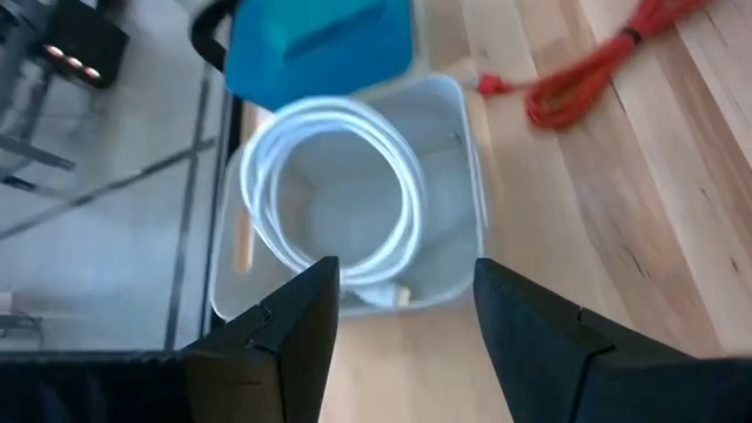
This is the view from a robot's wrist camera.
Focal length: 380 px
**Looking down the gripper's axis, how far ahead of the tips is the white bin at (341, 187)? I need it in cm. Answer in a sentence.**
Only counting the approach direction, the white bin at (341, 187) is forward of the fingertip plane by 24.2 centimeters.

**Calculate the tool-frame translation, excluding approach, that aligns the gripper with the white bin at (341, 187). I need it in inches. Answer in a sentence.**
The in-plane displacement from the gripper axis to the white bin at (341, 187) amounts to 1.8 inches left and 1.6 inches down.

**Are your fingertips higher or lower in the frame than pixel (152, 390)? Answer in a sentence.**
In the frame, the fingertips appear higher than pixel (152, 390).

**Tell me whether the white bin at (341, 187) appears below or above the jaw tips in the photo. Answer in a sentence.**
The white bin at (341, 187) appears above the jaw tips in the photo.

